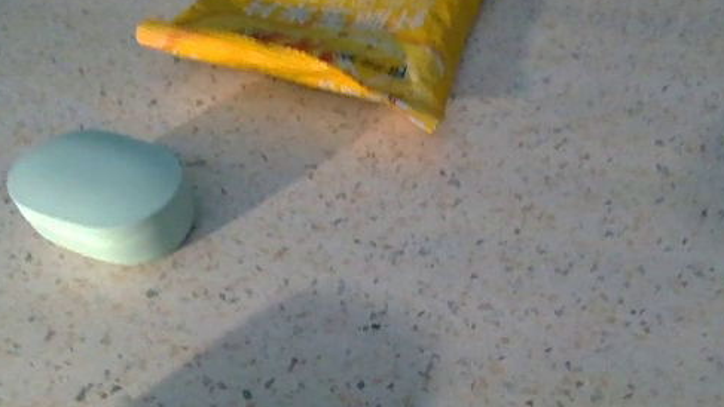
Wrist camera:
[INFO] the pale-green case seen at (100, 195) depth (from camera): 185 mm.
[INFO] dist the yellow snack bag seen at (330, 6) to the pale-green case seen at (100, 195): 147 mm.
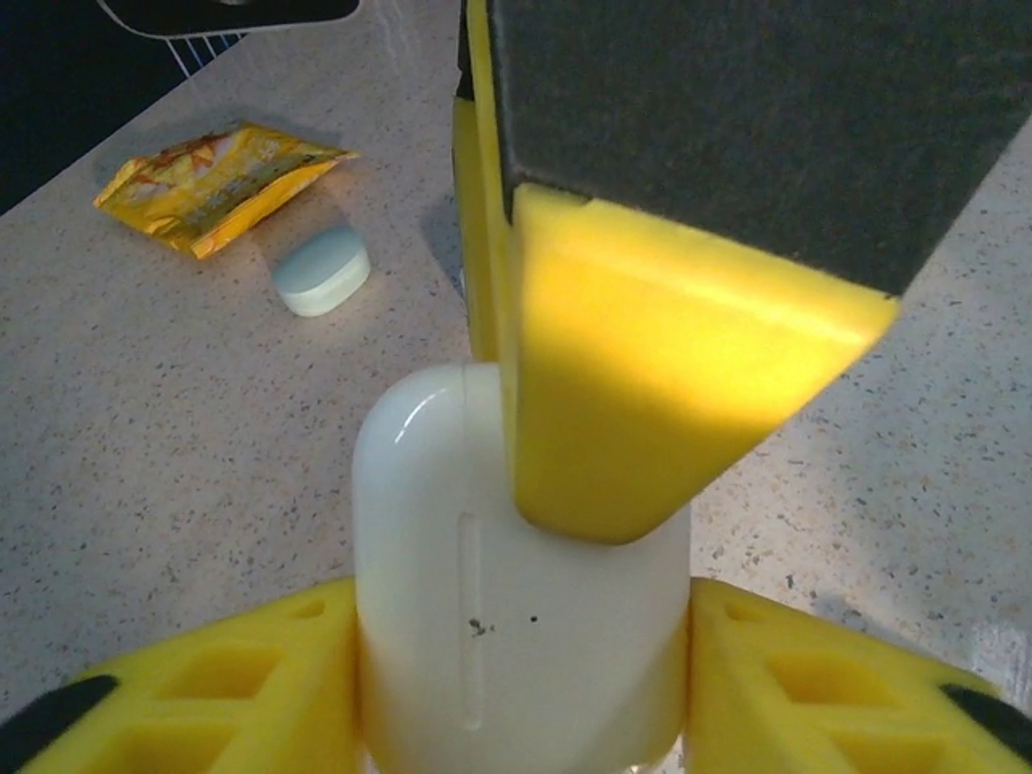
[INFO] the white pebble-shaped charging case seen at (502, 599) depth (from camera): 72 mm.
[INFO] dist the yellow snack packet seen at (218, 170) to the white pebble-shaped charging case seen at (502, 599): 471 mm.
